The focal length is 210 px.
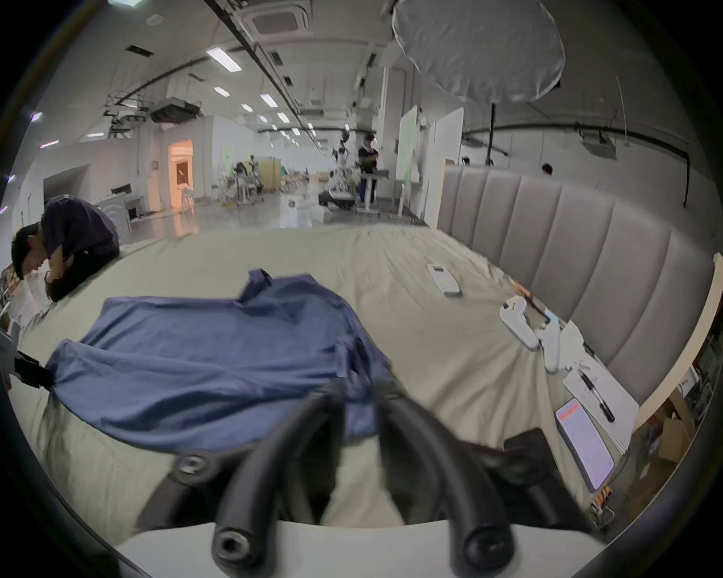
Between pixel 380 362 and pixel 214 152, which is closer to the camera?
pixel 380 362

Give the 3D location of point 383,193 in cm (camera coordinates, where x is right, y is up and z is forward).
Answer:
(55.6, 241.3, 505.2)

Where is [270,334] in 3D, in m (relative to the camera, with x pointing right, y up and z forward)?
(-0.146, -0.072, 0.317)

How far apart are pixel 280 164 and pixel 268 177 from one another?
0.572 meters

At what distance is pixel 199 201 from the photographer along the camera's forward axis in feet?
16.503

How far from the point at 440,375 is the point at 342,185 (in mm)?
4209

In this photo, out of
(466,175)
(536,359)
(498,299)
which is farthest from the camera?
(466,175)

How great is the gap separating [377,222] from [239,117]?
6547 millimetres

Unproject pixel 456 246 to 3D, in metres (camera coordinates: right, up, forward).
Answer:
(0.366, 0.165, 0.763)

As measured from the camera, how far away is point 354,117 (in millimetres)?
5490

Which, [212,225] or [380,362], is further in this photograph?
[212,225]

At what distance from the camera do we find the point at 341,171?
141.32 inches

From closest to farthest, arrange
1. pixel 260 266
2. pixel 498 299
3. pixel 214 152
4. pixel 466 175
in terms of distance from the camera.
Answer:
pixel 498 299 → pixel 260 266 → pixel 466 175 → pixel 214 152

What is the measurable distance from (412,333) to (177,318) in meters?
0.440

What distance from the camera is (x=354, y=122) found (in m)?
5.592

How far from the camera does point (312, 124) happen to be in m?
5.639

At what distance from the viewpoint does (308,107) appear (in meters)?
5.223

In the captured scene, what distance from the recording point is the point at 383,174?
338.3 centimetres

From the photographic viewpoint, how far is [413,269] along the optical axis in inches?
22.45

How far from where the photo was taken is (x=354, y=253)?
2.104ft

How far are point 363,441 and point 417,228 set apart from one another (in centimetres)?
97.2

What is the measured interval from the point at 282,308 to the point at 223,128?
7813 mm

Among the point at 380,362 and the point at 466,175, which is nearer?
the point at 380,362
